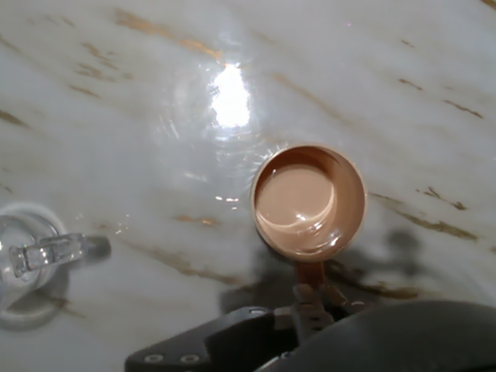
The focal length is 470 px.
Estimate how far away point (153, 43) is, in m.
0.424
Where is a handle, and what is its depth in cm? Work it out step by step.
Pixel: (59, 249)
Opposite edges: (45, 238), (53, 265)
Size in the image = sqrt((53 - 45)^2 + (265 - 238)^2) = 28 px
Actual size ≈ 2.2 cm
Distance from the camera = focal length * actual size / size in the image = 470 * 2.2 / 28 = 36.9 cm
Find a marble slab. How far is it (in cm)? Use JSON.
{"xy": [104, 110], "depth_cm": 42.6}
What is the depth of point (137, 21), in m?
0.423
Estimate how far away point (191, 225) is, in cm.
43.0
